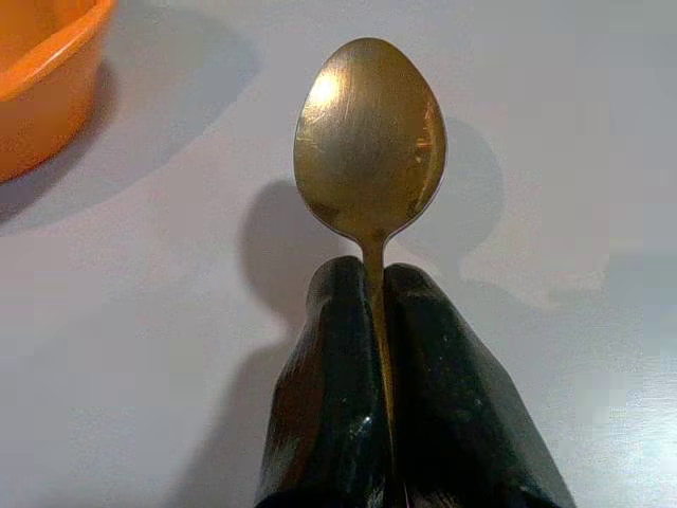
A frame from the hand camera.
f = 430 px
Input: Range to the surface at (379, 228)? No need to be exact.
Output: 11 centimeters, roughly.
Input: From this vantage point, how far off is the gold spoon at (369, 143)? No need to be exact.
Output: 11 centimeters.
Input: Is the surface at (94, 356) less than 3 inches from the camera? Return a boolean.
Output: false
